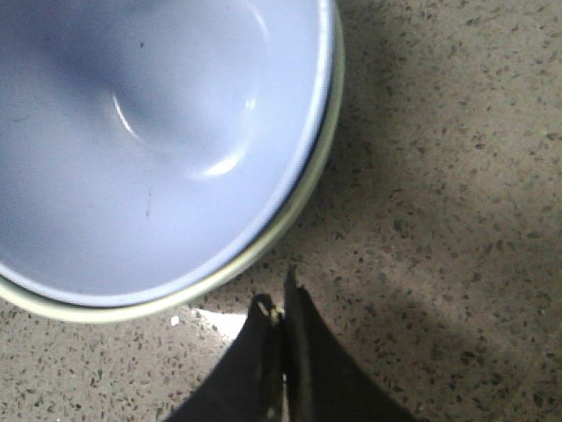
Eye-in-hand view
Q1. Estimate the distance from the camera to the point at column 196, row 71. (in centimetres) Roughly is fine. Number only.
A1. 17

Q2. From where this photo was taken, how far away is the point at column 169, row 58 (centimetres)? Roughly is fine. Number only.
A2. 17

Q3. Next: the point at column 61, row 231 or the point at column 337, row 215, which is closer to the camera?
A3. point at column 61, row 231

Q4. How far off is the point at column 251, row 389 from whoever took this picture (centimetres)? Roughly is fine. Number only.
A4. 7

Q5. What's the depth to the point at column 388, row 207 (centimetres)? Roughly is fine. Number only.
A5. 17

